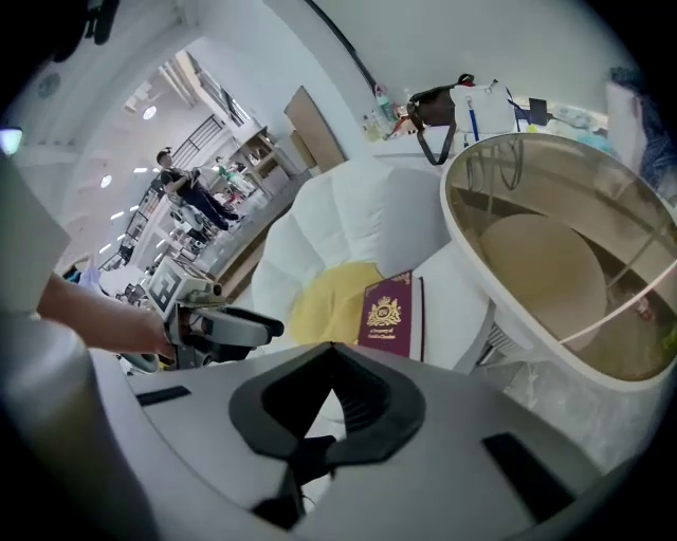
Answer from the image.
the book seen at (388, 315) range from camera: 30.9 centimeters.
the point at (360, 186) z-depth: 50.7 centimeters.
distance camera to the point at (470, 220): 28.4 centimeters.
